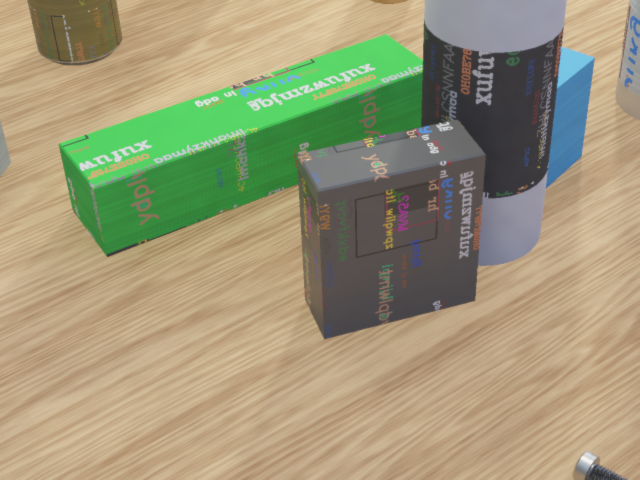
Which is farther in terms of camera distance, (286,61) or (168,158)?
(286,61)

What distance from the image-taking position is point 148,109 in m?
0.658

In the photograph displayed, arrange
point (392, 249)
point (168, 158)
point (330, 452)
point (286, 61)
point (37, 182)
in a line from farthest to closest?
point (286, 61) → point (37, 182) → point (168, 158) → point (392, 249) → point (330, 452)

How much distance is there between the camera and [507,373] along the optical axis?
19.02 inches

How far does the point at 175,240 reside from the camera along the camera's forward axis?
22.12 inches

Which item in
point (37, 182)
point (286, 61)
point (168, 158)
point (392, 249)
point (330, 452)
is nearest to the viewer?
point (330, 452)

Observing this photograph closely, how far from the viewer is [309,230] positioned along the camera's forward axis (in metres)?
0.481

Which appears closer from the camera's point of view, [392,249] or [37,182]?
[392,249]

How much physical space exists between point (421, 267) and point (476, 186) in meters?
0.045

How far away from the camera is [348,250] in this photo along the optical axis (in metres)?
0.475

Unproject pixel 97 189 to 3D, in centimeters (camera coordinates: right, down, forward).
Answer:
(-10.4, -2.4, 52.8)

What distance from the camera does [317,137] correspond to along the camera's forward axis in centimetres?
58.4

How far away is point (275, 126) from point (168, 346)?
0.423 ft

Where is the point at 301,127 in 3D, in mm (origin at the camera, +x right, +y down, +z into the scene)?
(-9, -57, 574)

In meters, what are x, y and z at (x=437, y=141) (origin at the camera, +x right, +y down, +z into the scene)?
(0.049, -0.041, 0.475)

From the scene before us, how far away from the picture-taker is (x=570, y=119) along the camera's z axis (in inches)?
22.62

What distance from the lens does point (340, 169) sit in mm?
461

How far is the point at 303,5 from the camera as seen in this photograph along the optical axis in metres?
0.752

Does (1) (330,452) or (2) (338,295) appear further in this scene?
(2) (338,295)

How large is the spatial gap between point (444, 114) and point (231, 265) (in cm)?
12.8

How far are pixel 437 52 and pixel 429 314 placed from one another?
0.387 ft

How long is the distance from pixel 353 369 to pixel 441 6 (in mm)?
158

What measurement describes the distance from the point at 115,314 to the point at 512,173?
19.2cm
